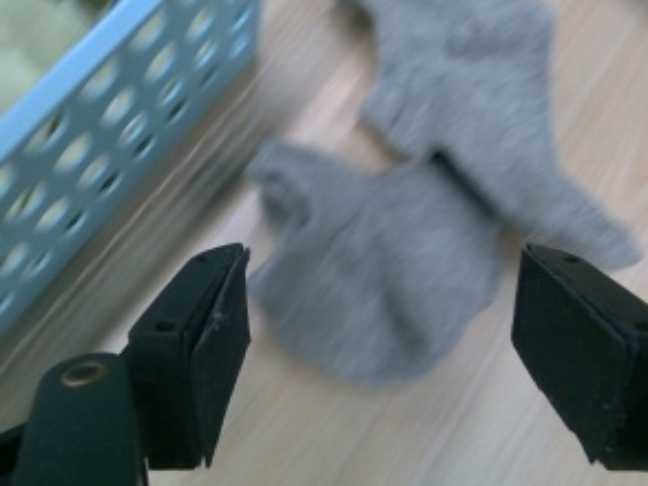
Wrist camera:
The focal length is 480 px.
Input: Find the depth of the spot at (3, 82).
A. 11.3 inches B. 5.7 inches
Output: B
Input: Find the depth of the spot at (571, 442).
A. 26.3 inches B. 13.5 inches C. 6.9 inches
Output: C
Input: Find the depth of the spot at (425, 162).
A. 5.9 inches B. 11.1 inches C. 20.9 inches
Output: A
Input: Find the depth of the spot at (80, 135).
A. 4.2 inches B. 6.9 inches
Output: A
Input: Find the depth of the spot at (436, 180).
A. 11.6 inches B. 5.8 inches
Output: B
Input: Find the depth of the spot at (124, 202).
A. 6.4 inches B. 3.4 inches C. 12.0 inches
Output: A
